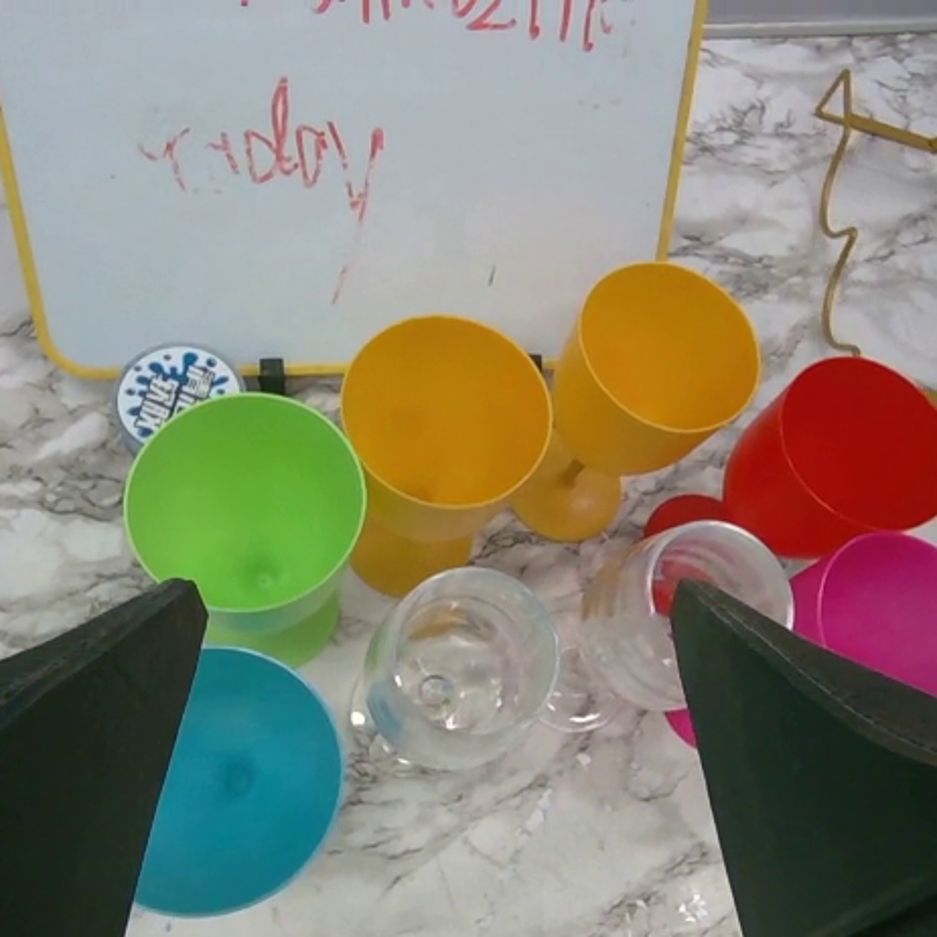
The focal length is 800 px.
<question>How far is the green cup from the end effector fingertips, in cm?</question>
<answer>22 cm.</answer>
